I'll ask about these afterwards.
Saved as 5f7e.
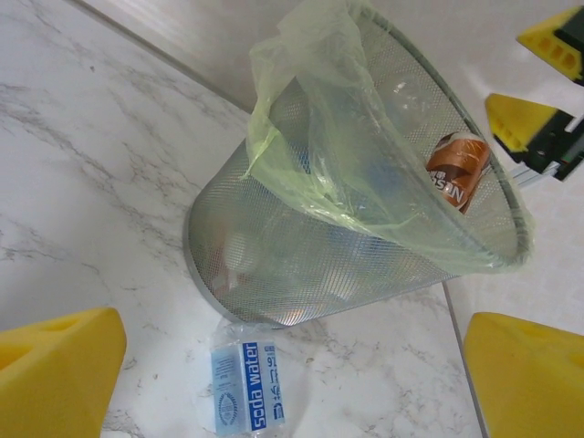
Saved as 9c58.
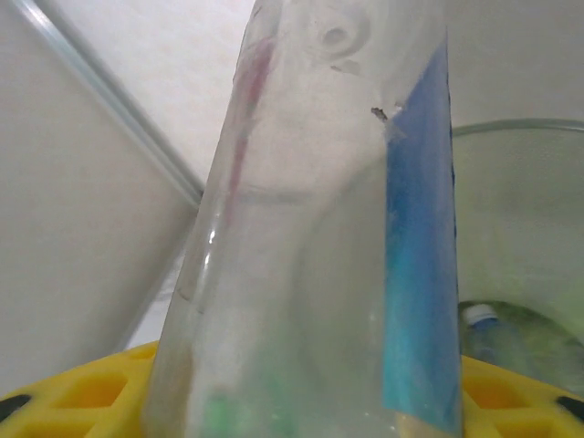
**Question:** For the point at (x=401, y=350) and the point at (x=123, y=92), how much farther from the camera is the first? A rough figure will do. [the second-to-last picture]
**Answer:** Close to 137 mm.

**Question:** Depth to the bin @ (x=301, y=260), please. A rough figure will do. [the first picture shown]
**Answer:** It's 301 mm away.

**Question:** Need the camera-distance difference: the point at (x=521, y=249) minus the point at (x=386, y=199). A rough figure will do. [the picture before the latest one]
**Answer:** Approximately 80 mm.

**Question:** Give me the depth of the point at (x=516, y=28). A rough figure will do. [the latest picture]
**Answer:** Its depth is about 364 mm.

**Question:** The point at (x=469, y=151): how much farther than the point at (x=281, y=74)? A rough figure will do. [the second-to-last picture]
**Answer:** 69 mm.

